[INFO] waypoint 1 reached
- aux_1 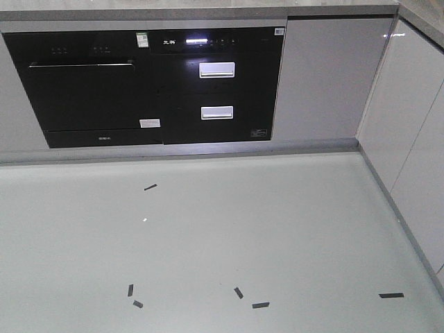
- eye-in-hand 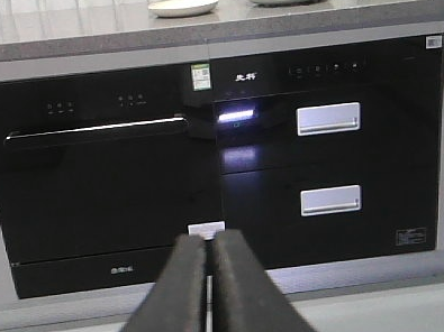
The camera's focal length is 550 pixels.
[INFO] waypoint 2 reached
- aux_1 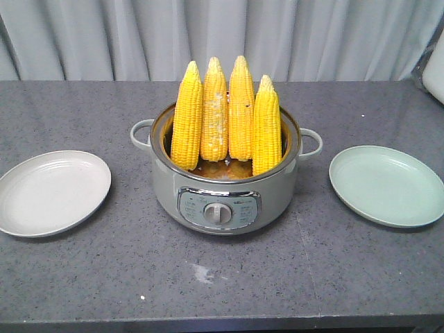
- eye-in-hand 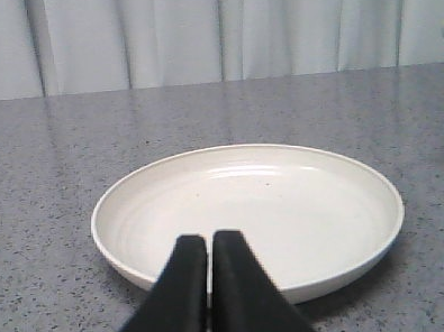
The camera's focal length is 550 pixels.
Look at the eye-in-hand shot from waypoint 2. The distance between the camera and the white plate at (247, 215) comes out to 0.4 metres.
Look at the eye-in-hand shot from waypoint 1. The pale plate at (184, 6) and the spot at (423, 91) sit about 0.7 metres from each other.
